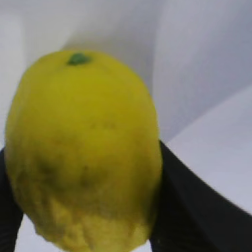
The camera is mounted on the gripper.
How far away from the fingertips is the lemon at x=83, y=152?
Approximately 4cm.
